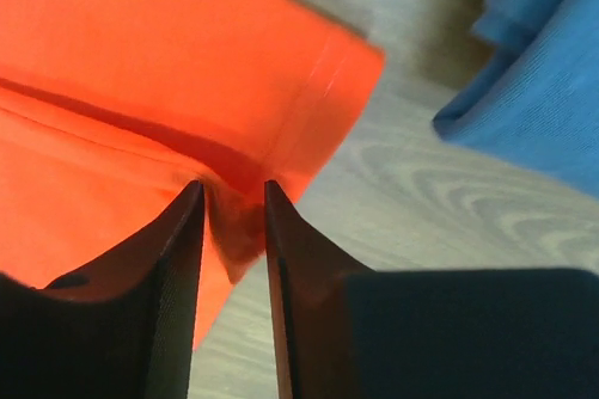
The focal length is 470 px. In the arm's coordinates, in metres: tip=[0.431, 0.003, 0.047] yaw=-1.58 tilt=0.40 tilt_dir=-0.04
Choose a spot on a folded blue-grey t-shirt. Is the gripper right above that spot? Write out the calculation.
Folded blue-grey t-shirt: pixel (569, 79)
Spot straight below the gripper: (234, 167)
Offset right in the picture ≈ 0.081 m
Offset up in the picture ≈ 0.045 m
Picture right, in the arm's axes = (cos(yaw), sin(yaw)) = (cos(-1.58), sin(-1.58)) = (-0.009, -1.000)
Picture up, in the arm's axes = (-sin(yaw), cos(yaw)) = (1.000, -0.009)
Move = offset right · picture right + offset up · picture up = 0.081 · (-0.009, -1.000) + 0.045 · (1.000, -0.009) = (0.044, -0.081) m
Goal = tip + move = (0.431, 0.003) + (0.044, -0.081) = (0.475, -0.078) m
Distance to move = √(0.044² + (-0.081)²) = 0.092 m
Lined up (within 0.02 m)? 0.092 ≥ 0.02, so no
